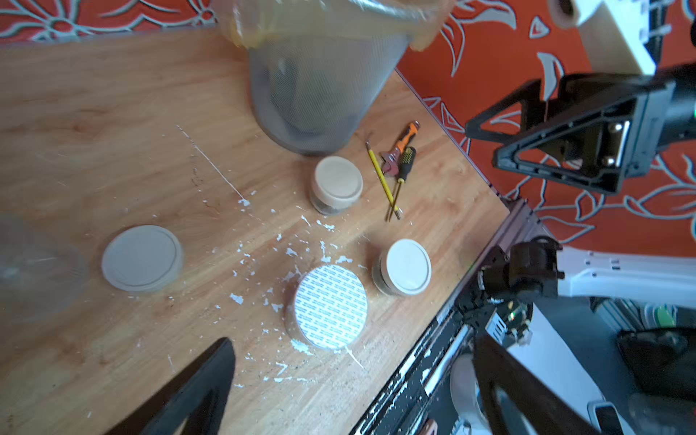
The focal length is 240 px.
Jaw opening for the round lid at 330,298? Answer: ~81 mm
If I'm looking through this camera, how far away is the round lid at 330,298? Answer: ~270 mm
